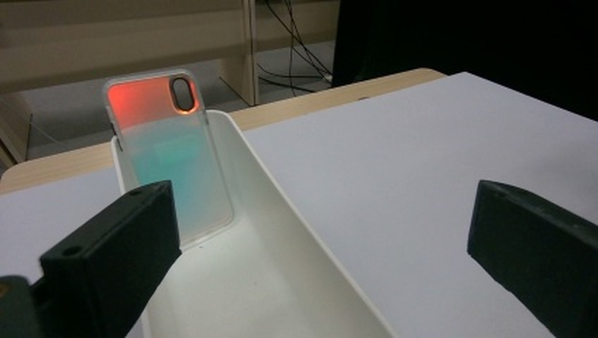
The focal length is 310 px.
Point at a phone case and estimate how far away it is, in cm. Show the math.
Pixel: (169, 154)
Edges: (142, 75), (189, 242)
Size in the image = √((189 - 142)² + (242 - 75)²) = 173 px
Actual size ≈ 15.1 cm
Depth = focal length · actual size / size in the image = 310 · 15.1 / 173 = 27.1 cm
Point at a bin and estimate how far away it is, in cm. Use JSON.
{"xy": [296, 233], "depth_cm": 19.2}
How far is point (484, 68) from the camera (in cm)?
107.9
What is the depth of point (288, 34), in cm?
169.8
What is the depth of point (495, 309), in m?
0.241
